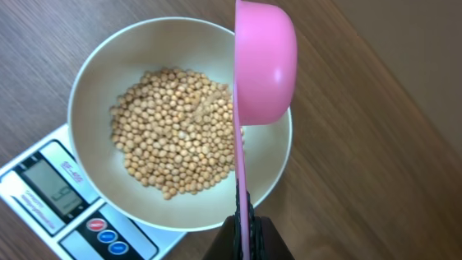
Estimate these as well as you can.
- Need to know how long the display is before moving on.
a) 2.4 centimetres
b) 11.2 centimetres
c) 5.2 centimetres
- c
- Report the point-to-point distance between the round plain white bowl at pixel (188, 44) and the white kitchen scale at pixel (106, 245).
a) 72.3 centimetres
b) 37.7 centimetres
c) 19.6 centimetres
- c
